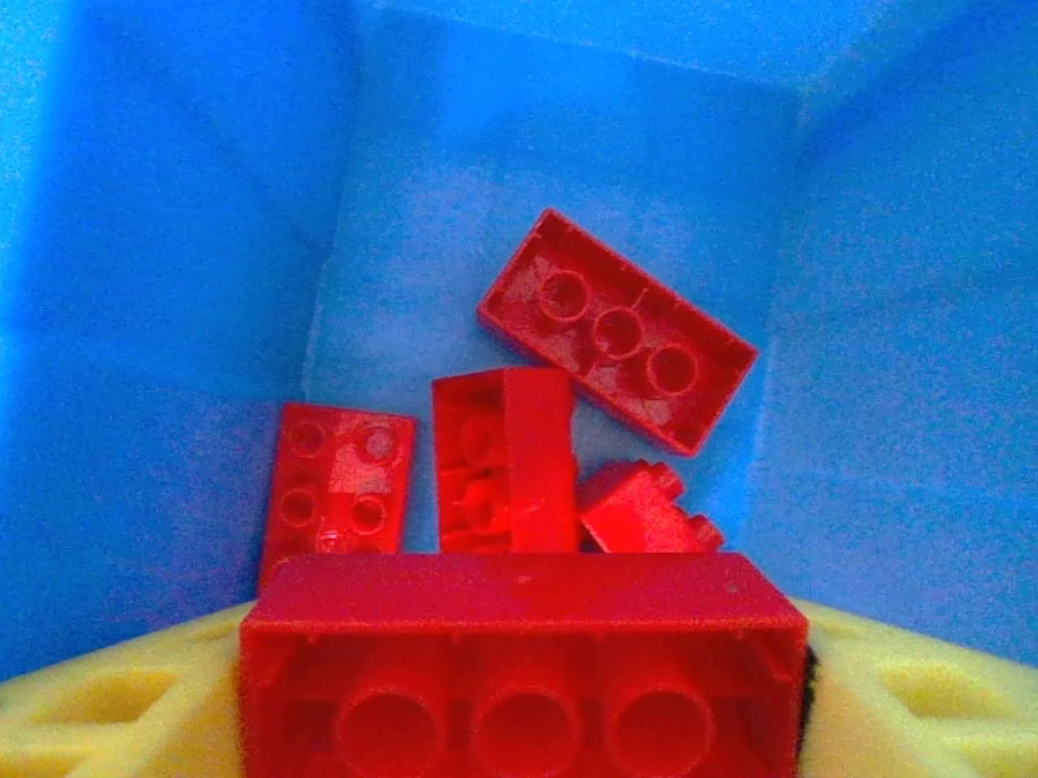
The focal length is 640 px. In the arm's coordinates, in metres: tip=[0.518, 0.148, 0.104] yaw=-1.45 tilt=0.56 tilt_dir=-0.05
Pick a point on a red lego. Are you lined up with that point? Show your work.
Red lego: at (477, 665)
Going straight down, the gripper lands at: (521, 631)
Offset right in the image ≈ -0.008 m
Offset up in the image ≈ 0.004 m
Image right, in the arm's axes = (cos(yaw), sin(yaw)) = (cos(-1.45), sin(-1.45)) = (0.121, -0.993)
Image up, in the arm's axes = (-sin(yaw), cos(yaw)) = (0.993, 0.121)
Move = offset right * image right + offset up * image up = -0.008 * (0.121, -0.993) + 0.004 * (0.993, 0.121) = (0.003, 0.008) m
New position = tip + move = (0.518, 0.148) + (0.003, 0.008) = (0.521, 0.156) m
Distance to move = sqrt(0.003^2 + 0.008^2) = 0.009 m
Lined up (within 0.02 m)? 0.009 < 0.02, so yes
